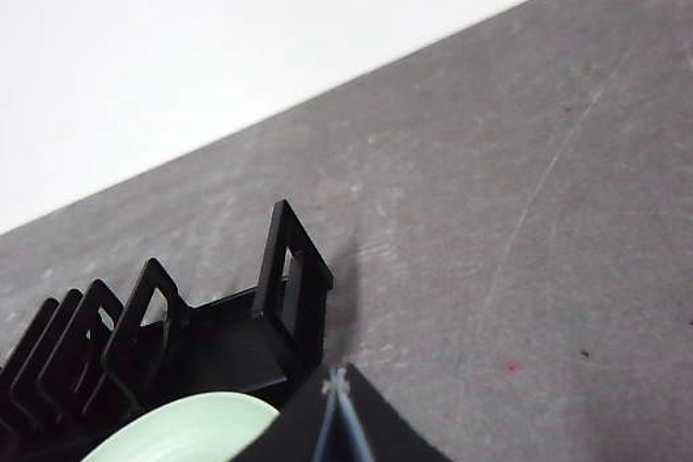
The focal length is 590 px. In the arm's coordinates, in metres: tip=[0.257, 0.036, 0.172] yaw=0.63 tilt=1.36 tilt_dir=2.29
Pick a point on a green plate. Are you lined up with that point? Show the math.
Green plate: at (171, 448)
Where the gripper would land if it went straight down: below the image
Offset right in the image ≈ -0.150 m
Offset up in the image ≈ 0.117 m
Image right, in the arm's axes = (cos(yaw), sin(yaw)) = (cos(0.63), sin(0.63)) = (0.808, 0.589)
Image up, in the arm's axes = (-sin(yaw), cos(yaw)) = (-0.589, 0.808)
Move = offset right · image right + offset up · image up = -0.150 · (0.808, 0.589) + 0.117 · (-0.589, 0.808) = (-0.190, 0.006) m
New position = tip + move = (0.257, 0.036) + (-0.190, 0.006) = (0.067, 0.042) m
Distance to move = √((-0.190)² + 0.006²) = 0.190 m
Lined up (within 0.02 m)? 0.190 ≥ 0.02, so no
